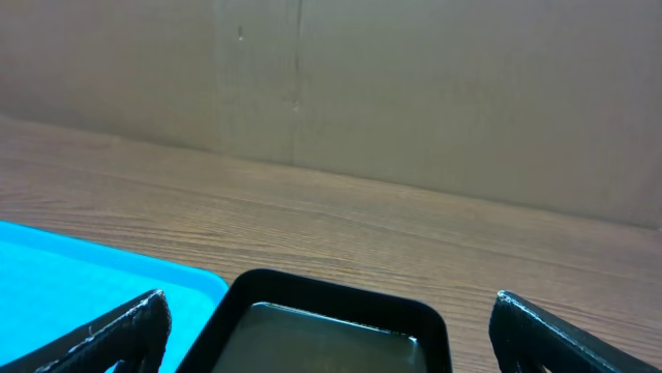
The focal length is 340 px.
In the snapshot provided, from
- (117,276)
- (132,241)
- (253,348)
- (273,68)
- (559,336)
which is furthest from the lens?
(273,68)

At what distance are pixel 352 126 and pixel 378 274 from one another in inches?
11.46

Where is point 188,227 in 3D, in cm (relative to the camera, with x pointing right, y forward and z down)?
(-18.1, 43.5, 5.5)

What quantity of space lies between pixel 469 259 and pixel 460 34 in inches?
13.02

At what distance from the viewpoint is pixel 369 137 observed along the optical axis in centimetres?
60.0

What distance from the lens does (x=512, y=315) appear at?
0.274 ft

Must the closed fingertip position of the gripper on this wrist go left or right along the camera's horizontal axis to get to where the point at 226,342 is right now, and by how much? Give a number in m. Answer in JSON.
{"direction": "left", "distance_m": 0.086}

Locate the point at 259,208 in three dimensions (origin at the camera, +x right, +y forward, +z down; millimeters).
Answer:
(-102, 497, 35)

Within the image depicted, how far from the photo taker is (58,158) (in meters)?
0.575

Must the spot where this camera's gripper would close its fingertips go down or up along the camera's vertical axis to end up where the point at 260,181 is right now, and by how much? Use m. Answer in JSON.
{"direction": "up", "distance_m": 0.041}

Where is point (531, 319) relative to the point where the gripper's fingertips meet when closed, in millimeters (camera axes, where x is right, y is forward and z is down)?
(47, -19, -4)

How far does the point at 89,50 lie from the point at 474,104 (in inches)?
27.65

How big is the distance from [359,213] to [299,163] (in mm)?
188

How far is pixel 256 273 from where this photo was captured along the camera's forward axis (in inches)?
12.21

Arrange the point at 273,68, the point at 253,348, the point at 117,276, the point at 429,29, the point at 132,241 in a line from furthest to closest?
the point at 273,68
the point at 429,29
the point at 132,241
the point at 117,276
the point at 253,348

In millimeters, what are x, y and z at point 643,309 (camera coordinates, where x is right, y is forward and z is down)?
(367, 387, 144)

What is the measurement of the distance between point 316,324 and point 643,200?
608mm

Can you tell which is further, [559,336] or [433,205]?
[433,205]

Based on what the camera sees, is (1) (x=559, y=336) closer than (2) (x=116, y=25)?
Yes

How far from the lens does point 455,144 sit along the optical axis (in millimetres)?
578

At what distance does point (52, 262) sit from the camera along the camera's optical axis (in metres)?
0.348

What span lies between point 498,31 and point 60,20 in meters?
0.756

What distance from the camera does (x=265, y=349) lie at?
0.930 ft

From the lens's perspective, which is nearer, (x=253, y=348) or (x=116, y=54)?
(x=253, y=348)

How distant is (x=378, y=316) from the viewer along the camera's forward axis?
1.015 ft

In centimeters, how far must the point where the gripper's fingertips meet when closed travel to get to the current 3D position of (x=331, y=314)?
24.0

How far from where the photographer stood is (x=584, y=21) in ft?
1.538
